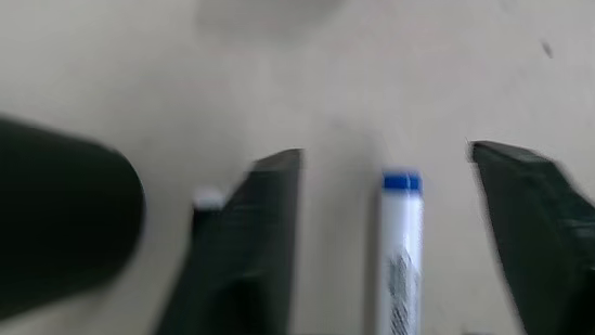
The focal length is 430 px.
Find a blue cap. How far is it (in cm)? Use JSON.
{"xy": [408, 181], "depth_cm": 14.3}
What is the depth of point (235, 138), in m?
0.164
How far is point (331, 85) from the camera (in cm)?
16.5
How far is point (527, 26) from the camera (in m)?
0.163
